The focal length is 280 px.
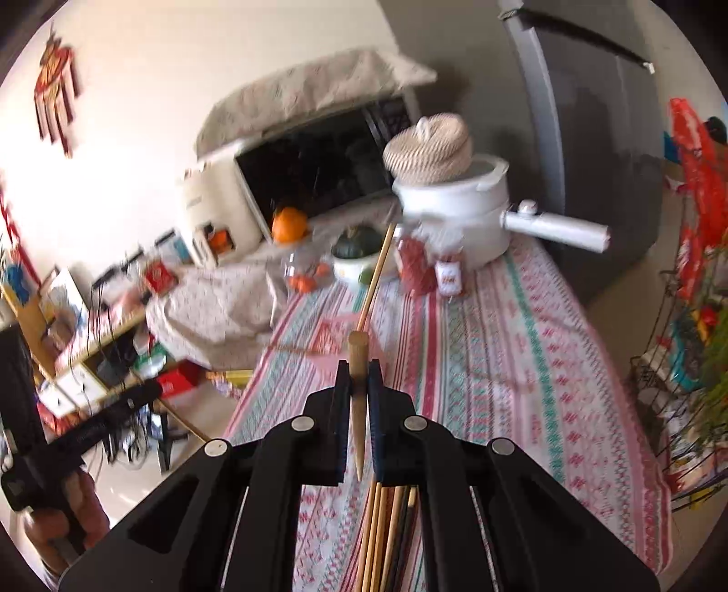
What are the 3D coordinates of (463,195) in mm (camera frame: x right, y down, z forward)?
(175, -177, 424)

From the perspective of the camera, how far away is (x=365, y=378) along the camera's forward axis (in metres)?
0.12

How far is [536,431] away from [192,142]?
3.901ft

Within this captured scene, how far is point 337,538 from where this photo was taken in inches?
8.96

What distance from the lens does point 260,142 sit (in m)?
0.55

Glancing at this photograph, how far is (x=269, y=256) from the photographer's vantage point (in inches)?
28.93

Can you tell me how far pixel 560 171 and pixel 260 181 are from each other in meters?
0.68

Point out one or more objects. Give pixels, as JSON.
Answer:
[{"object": "red hanging ornament", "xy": [54, 95]}]

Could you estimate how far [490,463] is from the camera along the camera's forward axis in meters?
0.06

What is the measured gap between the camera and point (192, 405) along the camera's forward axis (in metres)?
0.93

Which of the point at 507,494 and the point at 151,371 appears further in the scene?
the point at 151,371

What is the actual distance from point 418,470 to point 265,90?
70.3 cm

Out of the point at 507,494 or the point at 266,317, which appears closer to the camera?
the point at 507,494

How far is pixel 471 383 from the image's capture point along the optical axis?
342 mm

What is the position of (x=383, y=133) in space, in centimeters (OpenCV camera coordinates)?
(6.0, -41.3, 60.2)

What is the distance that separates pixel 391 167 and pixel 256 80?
15.66 inches

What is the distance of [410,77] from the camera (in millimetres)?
497

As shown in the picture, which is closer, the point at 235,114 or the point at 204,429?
the point at 235,114
